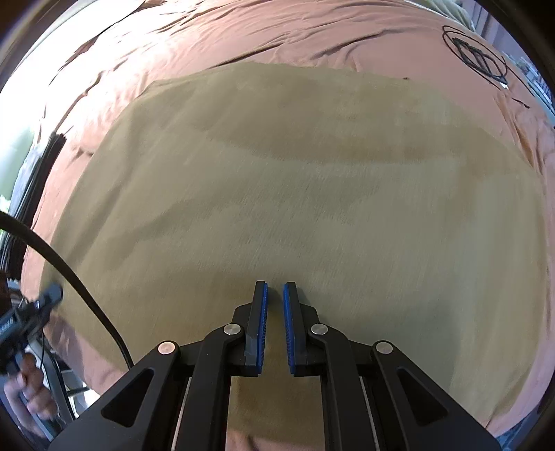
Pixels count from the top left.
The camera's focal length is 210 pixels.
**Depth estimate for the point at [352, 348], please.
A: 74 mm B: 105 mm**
A

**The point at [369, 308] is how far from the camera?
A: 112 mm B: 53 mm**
A

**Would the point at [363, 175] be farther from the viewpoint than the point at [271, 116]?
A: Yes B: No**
B

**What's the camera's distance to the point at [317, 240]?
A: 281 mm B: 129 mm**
B

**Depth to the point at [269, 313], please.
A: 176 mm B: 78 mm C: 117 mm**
C

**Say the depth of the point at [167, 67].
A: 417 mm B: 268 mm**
B

